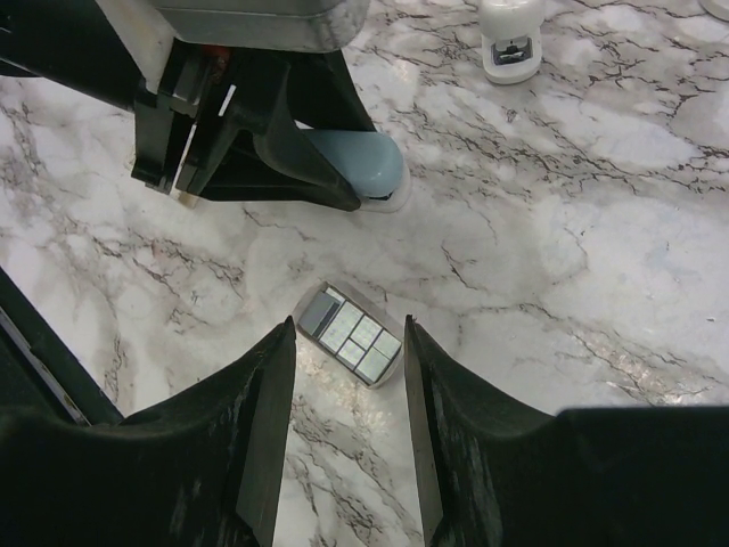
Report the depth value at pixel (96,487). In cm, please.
5

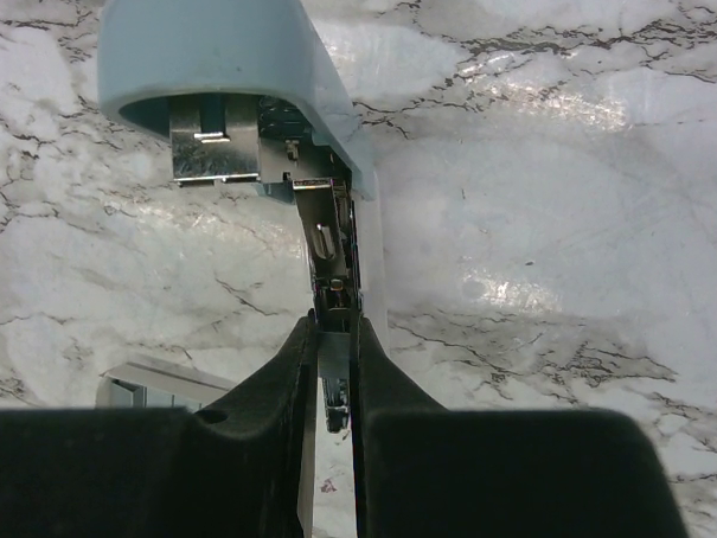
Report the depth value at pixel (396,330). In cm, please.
19

